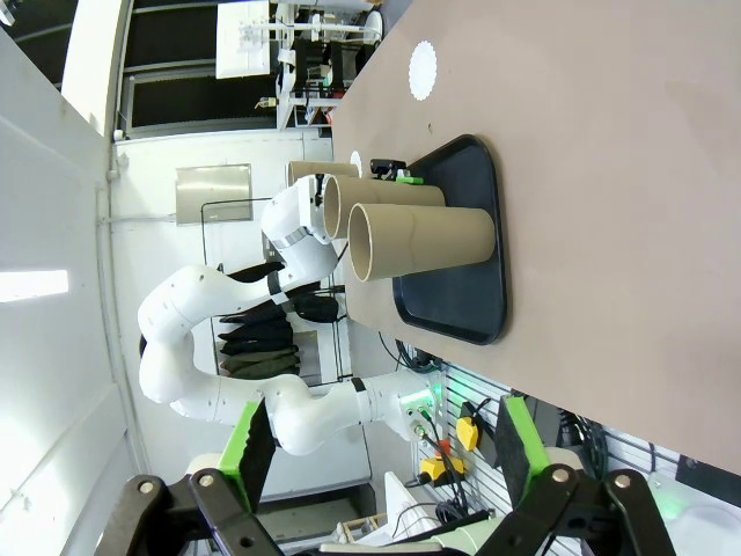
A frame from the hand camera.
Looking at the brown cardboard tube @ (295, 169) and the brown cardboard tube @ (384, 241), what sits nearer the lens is the brown cardboard tube @ (384, 241).
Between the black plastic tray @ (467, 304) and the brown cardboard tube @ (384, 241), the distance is 19.3 cm.
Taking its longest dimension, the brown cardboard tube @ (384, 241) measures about 17.3 cm.
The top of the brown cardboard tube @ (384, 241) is 16.2 cm above the table.
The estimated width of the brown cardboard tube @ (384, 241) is 7.1 cm.
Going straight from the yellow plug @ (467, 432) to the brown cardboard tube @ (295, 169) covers 67.4 cm.
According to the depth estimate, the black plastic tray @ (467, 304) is 56.1 cm from the camera.
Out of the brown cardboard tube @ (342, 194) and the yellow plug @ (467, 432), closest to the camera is the brown cardboard tube.
